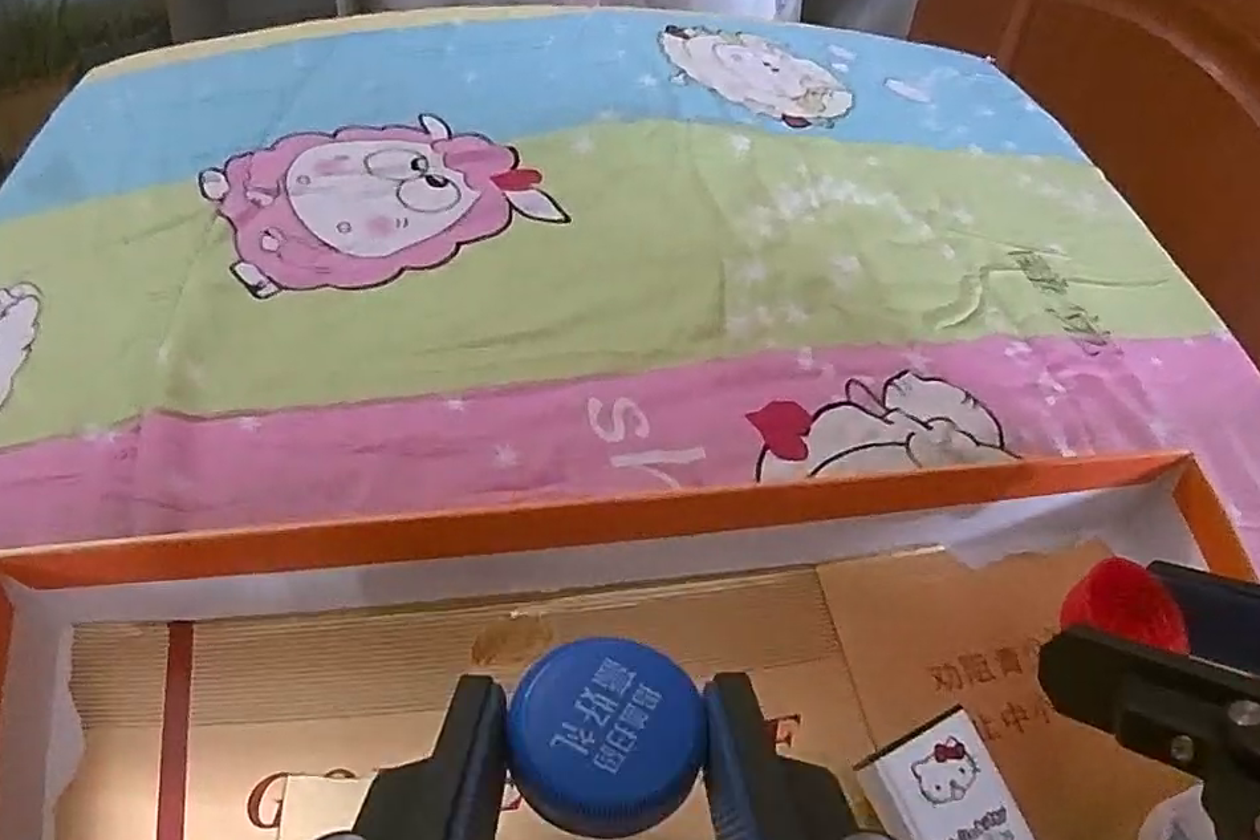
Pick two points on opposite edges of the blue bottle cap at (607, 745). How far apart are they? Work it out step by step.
Real size: about 3.0 cm
Endpoints: (607, 637), (607, 839)
Size in pixels = 839 - 637 = 202 px
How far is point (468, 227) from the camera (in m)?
0.26
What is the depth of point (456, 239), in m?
0.25
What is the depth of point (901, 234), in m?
0.28
